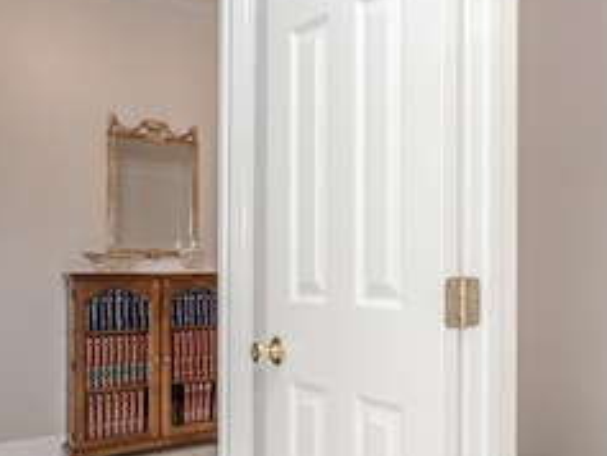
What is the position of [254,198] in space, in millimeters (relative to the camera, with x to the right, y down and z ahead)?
(-113, -85, 2060)

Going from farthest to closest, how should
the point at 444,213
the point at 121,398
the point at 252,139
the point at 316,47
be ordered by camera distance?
the point at 121,398 → the point at 252,139 → the point at 316,47 → the point at 444,213

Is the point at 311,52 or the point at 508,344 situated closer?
the point at 508,344

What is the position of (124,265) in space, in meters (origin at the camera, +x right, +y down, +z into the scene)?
(-1.01, 0.24, 4.39)

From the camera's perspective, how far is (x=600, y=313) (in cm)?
211

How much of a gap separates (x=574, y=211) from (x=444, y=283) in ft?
4.52

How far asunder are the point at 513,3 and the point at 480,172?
13.7 inches

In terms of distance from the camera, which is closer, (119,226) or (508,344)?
(508,344)

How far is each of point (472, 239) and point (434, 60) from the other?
0.33m

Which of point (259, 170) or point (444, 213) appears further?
point (259, 170)

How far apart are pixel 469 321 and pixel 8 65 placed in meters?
3.71

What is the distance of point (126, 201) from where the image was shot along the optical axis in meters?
4.43

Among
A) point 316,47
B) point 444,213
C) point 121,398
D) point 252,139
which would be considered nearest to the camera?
point 444,213

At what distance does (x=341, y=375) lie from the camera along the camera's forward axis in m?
1.34

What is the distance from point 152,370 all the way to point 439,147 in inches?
130

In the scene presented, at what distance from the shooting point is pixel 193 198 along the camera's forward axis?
15.1ft

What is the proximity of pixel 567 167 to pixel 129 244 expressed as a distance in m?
2.96

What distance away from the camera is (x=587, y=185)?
2.18 m

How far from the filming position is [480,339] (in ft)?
3.73

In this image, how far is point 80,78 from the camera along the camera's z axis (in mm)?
4327

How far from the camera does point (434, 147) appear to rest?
1138 millimetres

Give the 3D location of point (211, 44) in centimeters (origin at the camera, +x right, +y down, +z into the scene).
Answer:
(-52, -121, 466)

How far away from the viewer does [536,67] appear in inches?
96.9
